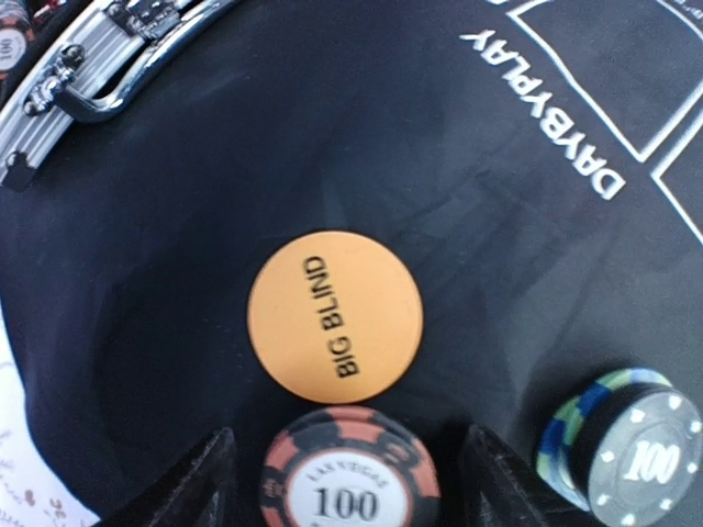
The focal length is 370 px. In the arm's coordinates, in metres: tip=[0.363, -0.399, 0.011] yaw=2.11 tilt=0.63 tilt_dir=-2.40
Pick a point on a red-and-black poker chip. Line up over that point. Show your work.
Red-and-black poker chip: at (349, 484)
Spot straight below the gripper: (349, 447)
Error right in the picture: about 0.004 m
Error up in the picture: about 0.000 m
Picture right, in the arm's axes = (cos(yaw), sin(yaw)) = (cos(2.11), sin(2.11)) = (-0.513, 0.858)
Picture up, in the arm's axes = (-sin(yaw), cos(yaw)) = (-0.858, -0.513)
Move = error right * picture right + error up * picture up = 0.004 * (-0.513, 0.858) + 0.000 * (-0.858, -0.513) = (-0.002, 0.003) m
Goal = tip + move = (0.363, -0.399) + (-0.002, 0.003) = (0.361, -0.396) m
Length of the move = sqrt((-0.002)^2 + 0.003^2) = 0.004 m
Lined up before moving (within 0.02 m)? 0.004 < 0.02, so yes
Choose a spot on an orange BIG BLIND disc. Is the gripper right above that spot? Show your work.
Orange BIG BLIND disc: at (334, 317)
Spot straight below the gripper: (349, 447)
Error right in the picture: about -0.003 m
Error up in the picture: about 0.037 m
Picture right, in the arm's axes = (cos(yaw), sin(yaw)) = (cos(2.11), sin(2.11)) = (-0.513, 0.858)
Picture up, in the arm's axes = (-sin(yaw), cos(yaw)) = (-0.858, -0.513)
Move = error right * picture right + error up * picture up = -0.003 * (-0.513, 0.858) + 0.037 * (-0.858, -0.513) = (-0.030, -0.022) m
Goal = tip + move = (0.363, -0.399) + (-0.030, -0.022) = (0.333, -0.421) m
Length of the move = sqrt((-0.030)^2 + (-0.022)^2) = 0.037 m
Lined up (within 0.02 m)? 0.037 >= 0.02, so no
